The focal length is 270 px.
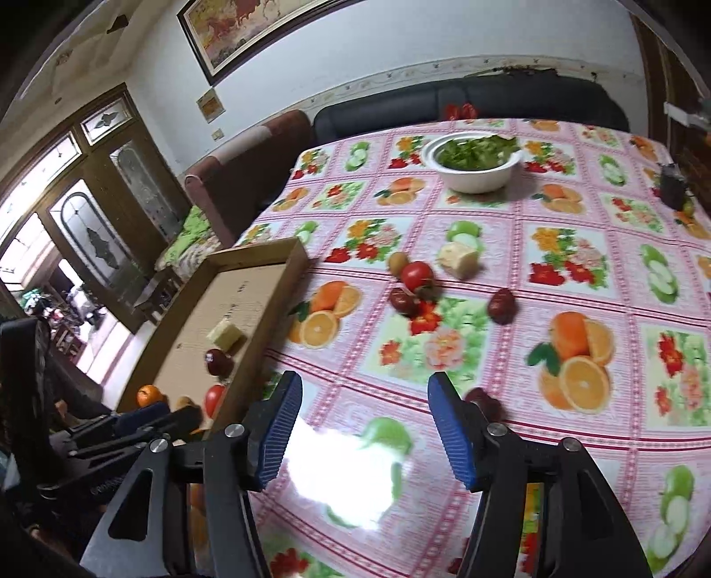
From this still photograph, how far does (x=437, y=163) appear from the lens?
34.3cm

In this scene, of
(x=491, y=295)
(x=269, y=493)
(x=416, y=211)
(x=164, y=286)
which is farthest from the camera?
(x=164, y=286)

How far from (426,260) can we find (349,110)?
152.7 cm

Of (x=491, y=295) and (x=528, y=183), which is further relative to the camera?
(x=528, y=183)

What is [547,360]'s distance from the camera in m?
0.17

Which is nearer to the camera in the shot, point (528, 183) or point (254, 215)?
point (528, 183)

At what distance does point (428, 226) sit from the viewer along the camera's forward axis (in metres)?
0.33

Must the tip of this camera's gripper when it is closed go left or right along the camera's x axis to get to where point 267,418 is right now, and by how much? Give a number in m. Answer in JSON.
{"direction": "left", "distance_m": 0.033}

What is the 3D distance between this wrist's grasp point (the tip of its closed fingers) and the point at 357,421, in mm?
84

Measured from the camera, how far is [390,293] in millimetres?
254

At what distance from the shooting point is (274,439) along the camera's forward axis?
0.257 ft

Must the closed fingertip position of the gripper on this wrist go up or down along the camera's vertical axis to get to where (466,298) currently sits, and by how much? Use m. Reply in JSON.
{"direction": "up", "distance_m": 0.044}

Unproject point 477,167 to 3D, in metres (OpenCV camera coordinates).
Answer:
(0.158, -0.191, 0.320)

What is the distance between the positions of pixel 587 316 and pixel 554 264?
0.228 ft

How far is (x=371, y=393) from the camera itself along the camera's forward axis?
0.21 m

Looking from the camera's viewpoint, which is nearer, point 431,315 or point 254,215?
point 431,315

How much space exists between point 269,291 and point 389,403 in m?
0.22

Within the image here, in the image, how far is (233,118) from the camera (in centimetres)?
177.5

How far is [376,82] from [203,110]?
1719 mm

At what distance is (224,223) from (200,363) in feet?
4.05

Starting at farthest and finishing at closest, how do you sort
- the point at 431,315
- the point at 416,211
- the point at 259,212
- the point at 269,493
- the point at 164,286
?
the point at 164,286
the point at 259,212
the point at 416,211
the point at 431,315
the point at 269,493

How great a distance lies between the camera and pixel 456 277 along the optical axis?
255mm

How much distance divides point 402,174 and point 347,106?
134.5cm

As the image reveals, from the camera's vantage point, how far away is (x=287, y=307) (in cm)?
31.2

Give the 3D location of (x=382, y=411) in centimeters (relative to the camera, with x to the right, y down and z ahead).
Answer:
(1.5, 7.9, 19.6)

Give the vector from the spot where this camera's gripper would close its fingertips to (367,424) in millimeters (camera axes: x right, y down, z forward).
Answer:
(2, 52, 62)

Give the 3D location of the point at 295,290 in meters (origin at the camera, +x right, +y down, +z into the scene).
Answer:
(-0.083, -0.020, 0.328)
